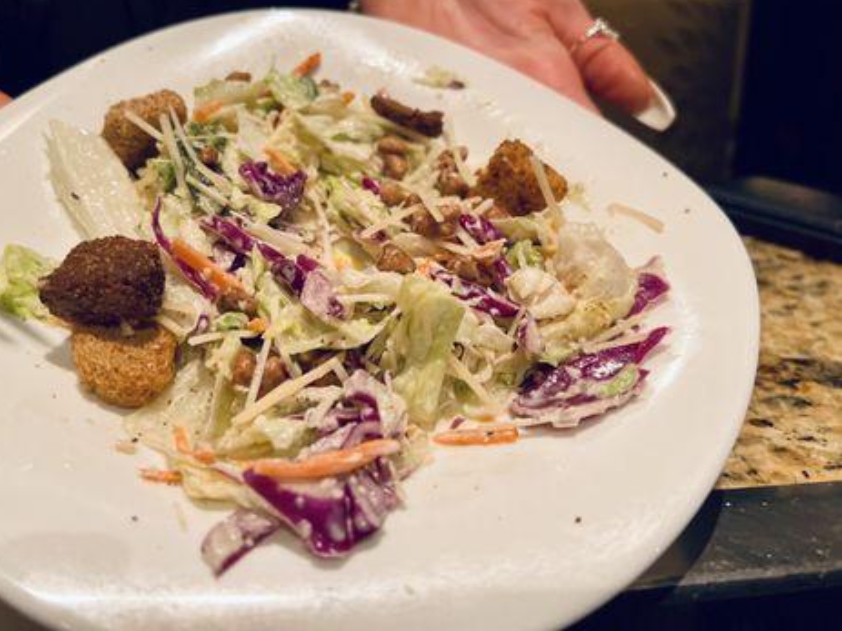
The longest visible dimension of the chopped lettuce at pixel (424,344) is 4.7 cm.
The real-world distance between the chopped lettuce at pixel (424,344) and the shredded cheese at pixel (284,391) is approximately 5.1 cm.
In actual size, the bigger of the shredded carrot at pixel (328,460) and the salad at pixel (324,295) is the salad.
